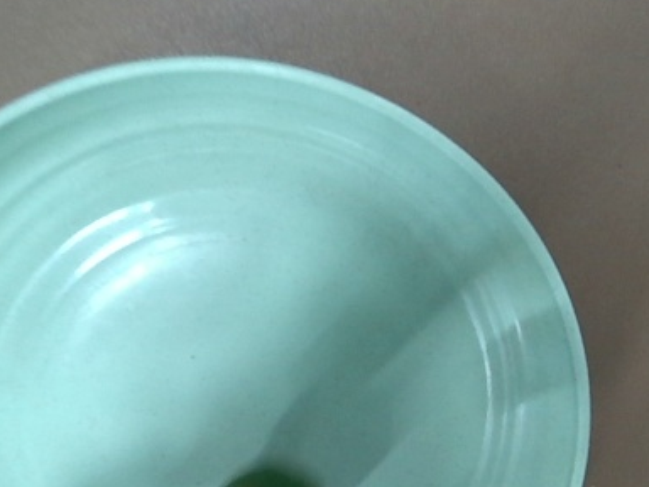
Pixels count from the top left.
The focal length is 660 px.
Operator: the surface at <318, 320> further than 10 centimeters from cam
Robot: yep
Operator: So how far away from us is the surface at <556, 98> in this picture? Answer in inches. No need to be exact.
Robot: Somewhere near 7 inches.
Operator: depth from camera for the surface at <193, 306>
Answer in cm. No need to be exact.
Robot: Depth: 18 centimeters.
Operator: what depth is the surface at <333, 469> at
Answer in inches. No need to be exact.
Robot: Approximately 7 inches.
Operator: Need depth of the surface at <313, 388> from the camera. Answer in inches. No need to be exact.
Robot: It's 7 inches away.
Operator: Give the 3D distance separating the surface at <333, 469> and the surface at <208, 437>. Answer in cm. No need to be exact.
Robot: Best guess: 4 centimeters.
